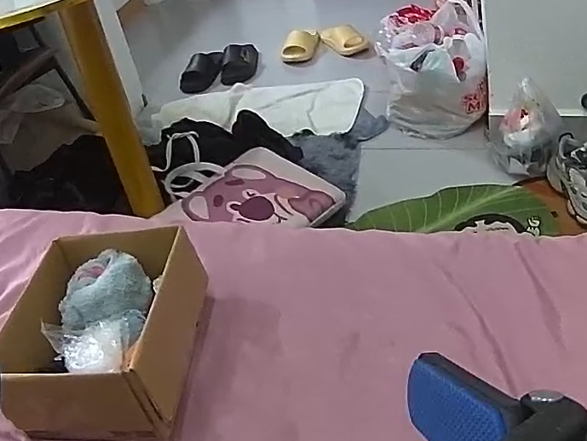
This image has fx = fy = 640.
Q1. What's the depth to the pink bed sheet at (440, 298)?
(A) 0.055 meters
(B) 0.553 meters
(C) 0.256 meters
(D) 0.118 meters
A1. B

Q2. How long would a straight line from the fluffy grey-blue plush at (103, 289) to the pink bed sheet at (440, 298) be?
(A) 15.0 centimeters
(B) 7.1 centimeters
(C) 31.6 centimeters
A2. C

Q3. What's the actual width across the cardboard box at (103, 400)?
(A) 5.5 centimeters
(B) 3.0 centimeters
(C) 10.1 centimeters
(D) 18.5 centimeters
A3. D

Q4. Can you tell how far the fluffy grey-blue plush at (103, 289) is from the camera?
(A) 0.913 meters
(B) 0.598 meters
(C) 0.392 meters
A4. B

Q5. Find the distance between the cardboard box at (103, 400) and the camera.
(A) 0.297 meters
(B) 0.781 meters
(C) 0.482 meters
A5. C

